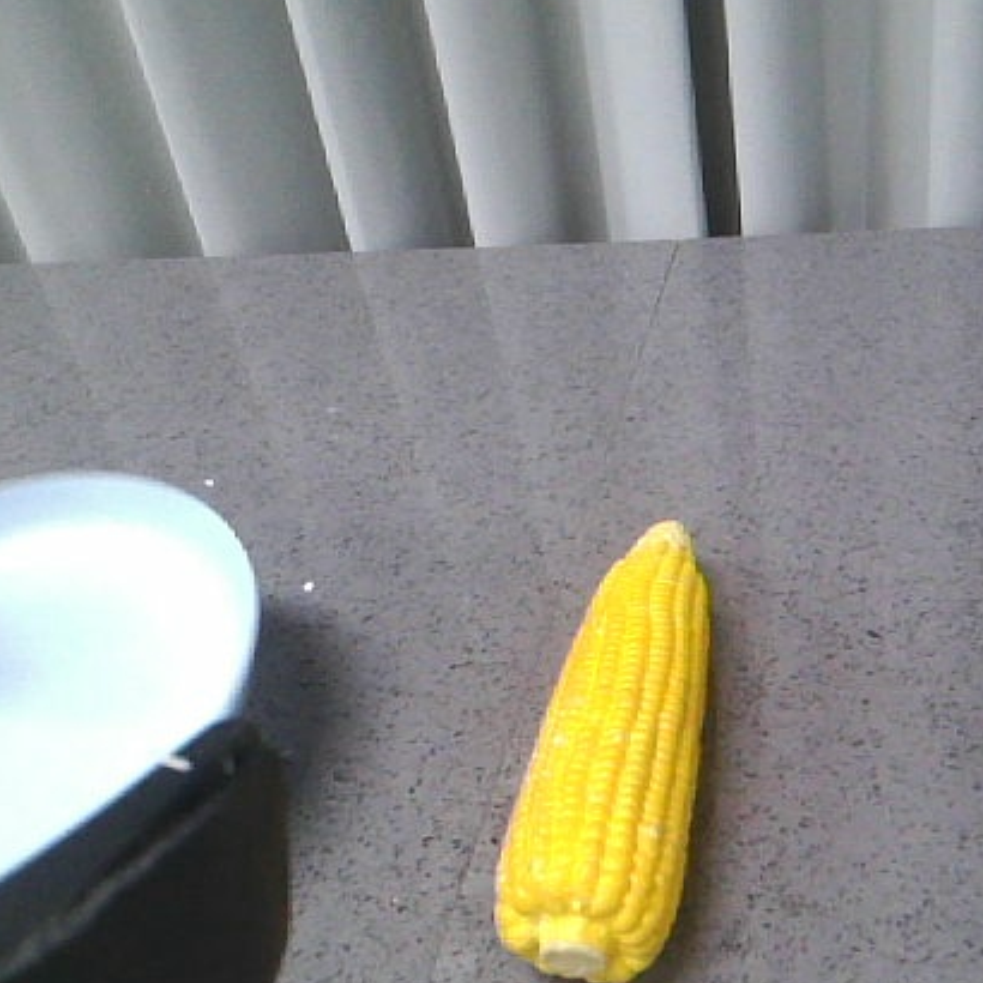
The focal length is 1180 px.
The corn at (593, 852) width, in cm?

About 4.7 centimetres

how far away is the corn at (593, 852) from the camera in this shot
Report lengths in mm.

About 311 millimetres

